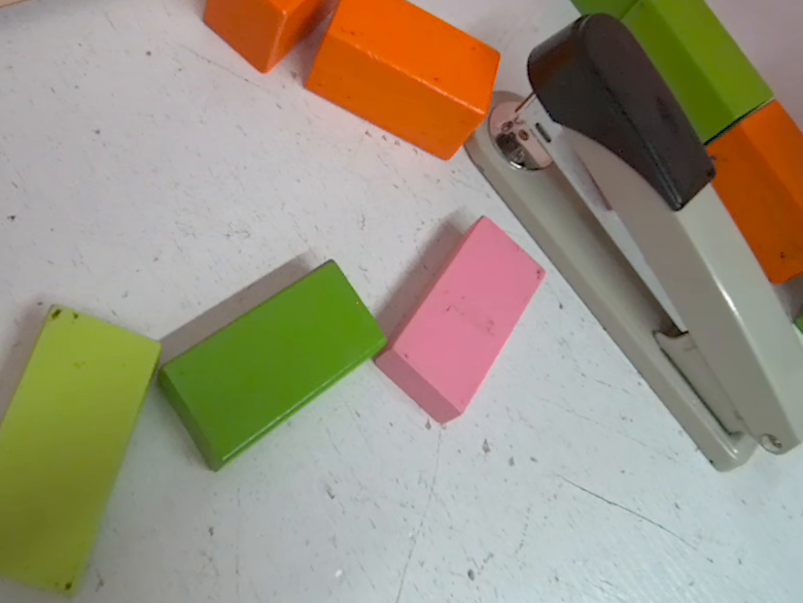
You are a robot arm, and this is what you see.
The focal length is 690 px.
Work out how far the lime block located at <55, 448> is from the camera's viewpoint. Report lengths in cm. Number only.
16.4
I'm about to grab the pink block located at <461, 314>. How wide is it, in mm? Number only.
29
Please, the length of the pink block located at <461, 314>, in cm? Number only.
6.0
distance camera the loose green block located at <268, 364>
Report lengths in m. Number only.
0.188
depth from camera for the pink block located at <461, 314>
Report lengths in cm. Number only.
21.3
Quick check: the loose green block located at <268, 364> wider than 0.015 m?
yes
